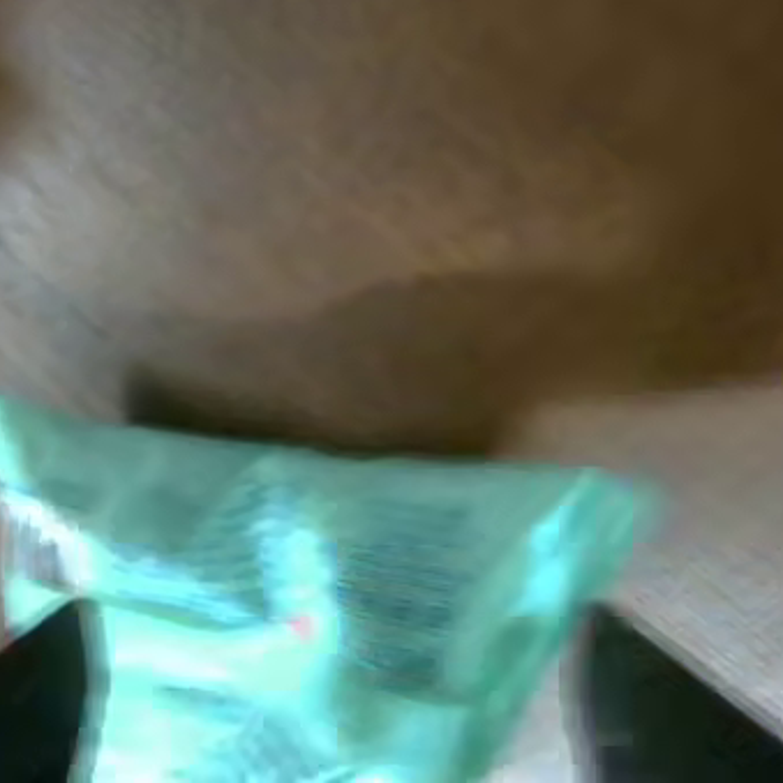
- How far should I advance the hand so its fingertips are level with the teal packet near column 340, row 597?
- 1.3 cm ahead.
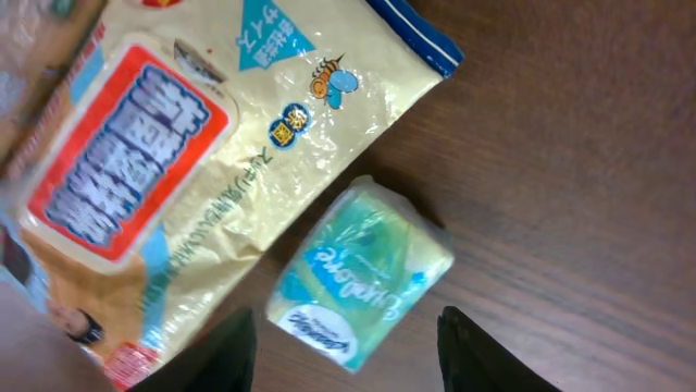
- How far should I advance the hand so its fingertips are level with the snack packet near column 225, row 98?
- 7.1 cm ahead.
